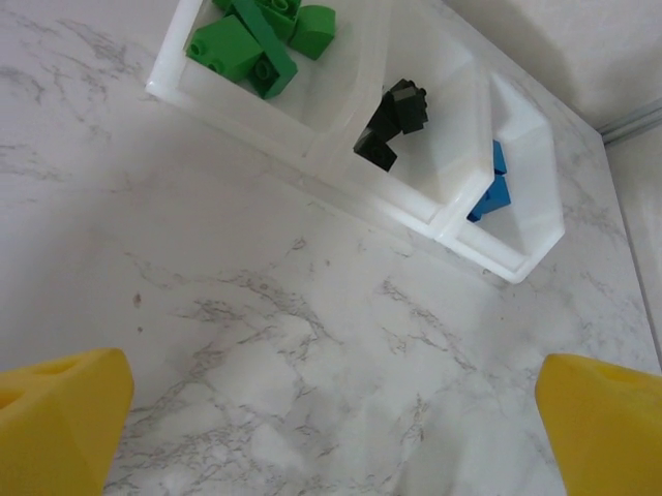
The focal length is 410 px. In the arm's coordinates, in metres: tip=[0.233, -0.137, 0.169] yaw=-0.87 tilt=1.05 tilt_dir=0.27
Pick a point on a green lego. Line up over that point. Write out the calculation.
Green lego: at (221, 45)
Where the gripper would land: (157, 391)
Gap right in the image ≈ -0.005 m (measured parallel to the ground, though from here the point appears right of the landing spot)
Gap up in the image ≈ 0.215 m
Image right, in the arm's axes = (cos(yaw), sin(yaw)) = (cos(-0.87), sin(-0.87)) = (0.645, -0.764)
Image up, in the arm's axes = (-sin(yaw), cos(yaw)) = (0.764, 0.645)
Move = gap right × image right + gap up × image up = -0.005 × (0.645, -0.764) + 0.215 × (0.764, 0.645) = (0.161, 0.142) m
New position = tip + move = (0.233, -0.137) + (0.161, 0.142) = (0.394, 0.005) m
Distance to move = √(0.161² + 0.142²) = 0.215 m
Lined up before the move (within 0.02 m)? 0.215 ≥ 0.02, so no
